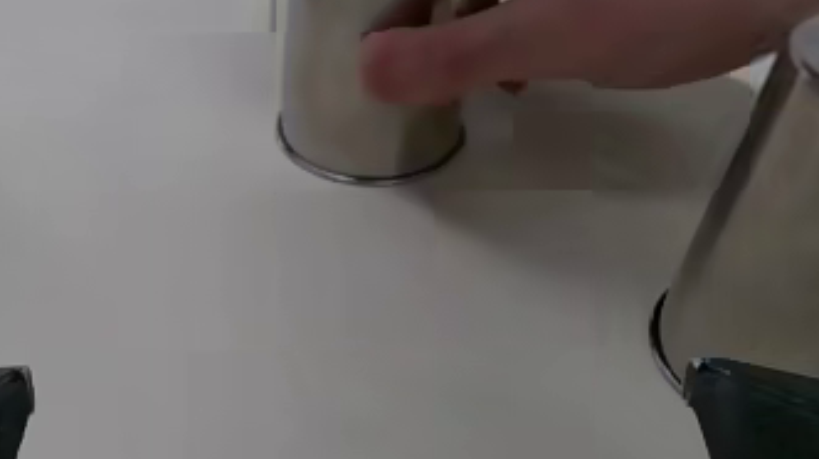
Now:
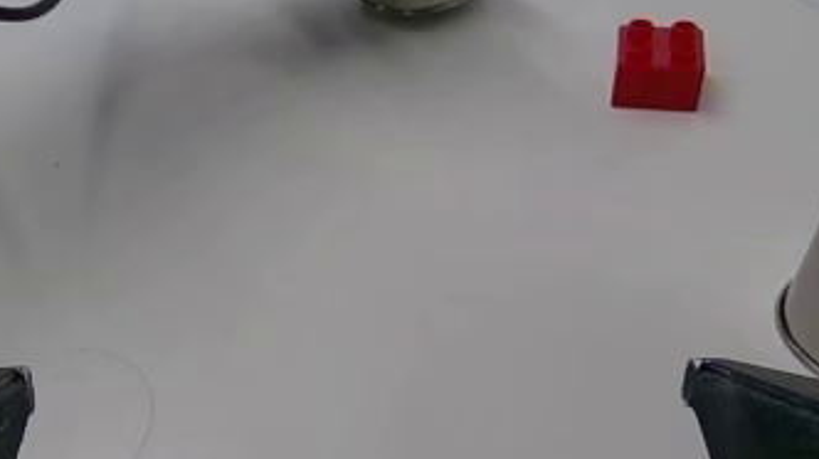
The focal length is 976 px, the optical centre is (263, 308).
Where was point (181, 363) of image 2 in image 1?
out of view
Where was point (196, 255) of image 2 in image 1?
out of view
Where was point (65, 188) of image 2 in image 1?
out of view
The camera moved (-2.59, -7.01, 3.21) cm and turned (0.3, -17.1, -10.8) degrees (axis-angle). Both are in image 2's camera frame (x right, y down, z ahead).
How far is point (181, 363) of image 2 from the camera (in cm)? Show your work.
In image 1: out of view, so can't triangulate
Depth ~ 28.8 cm
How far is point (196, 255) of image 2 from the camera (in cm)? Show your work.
In image 1: out of view, so can't triangulate
Depth ~ 32.5 cm
